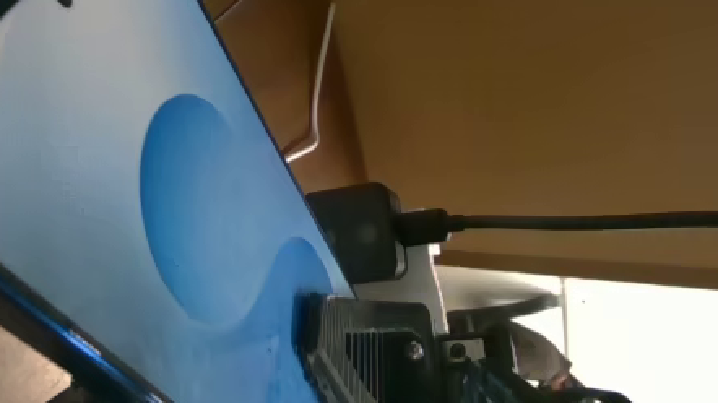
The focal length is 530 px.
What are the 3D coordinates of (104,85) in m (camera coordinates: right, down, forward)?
(-0.038, -0.017, 0.075)

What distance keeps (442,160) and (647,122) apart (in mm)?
288

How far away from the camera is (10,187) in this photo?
2.29 inches

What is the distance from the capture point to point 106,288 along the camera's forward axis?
0.071m

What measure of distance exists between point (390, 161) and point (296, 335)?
2.575 ft

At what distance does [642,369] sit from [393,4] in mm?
2678

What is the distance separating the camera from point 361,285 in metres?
0.232

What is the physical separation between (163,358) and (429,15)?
0.755m

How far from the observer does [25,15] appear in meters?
0.063

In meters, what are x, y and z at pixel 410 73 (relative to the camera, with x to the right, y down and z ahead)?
(0.077, -0.196, 0.817)

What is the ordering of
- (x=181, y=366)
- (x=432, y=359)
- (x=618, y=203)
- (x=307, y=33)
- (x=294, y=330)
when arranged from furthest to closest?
(x=618, y=203) → (x=307, y=33) → (x=432, y=359) → (x=294, y=330) → (x=181, y=366)

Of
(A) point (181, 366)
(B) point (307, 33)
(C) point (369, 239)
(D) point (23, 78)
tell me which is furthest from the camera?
(B) point (307, 33)

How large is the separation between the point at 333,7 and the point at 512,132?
0.332 m

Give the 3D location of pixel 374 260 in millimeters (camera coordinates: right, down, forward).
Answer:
(6, 25, 227)

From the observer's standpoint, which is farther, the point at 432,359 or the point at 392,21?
the point at 392,21

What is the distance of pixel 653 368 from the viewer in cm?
274.9

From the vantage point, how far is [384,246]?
0.746ft

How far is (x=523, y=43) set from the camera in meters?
0.738

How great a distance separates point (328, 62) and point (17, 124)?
0.778 metres

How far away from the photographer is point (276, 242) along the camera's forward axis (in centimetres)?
12.6

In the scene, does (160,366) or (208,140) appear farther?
(208,140)

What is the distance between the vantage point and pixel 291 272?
0.133 metres

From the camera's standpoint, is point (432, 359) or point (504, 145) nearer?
point (432, 359)
